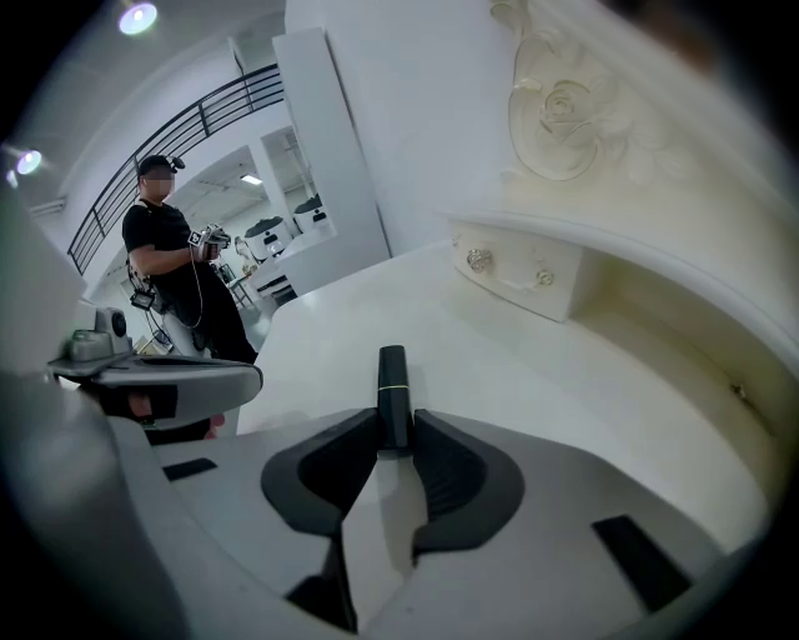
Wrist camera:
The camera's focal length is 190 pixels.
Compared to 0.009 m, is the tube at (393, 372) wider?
Yes
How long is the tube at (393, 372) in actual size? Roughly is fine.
0.07 m, roughly.
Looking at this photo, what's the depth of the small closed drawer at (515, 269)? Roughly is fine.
0.15 m from the camera.
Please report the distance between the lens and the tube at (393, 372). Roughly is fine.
Approximately 0.12 m.
